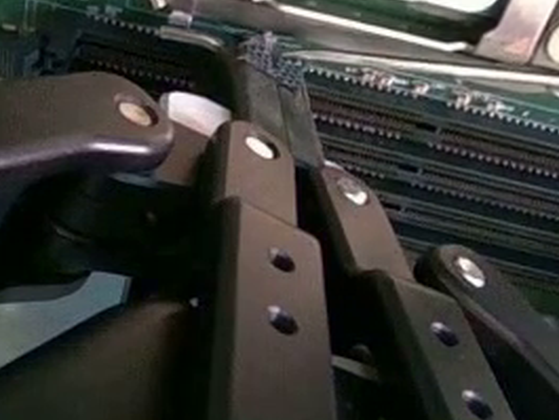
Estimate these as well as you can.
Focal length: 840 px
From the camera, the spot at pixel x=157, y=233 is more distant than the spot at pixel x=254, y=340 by 3.2 centimetres.
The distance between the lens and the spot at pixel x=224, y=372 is 7.5 centimetres.
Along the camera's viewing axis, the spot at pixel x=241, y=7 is 15.0 centimetres out.
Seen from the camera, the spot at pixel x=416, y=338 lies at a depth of 9.5 centimetres.
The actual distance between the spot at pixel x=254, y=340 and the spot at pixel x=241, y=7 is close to 8.5 centimetres.
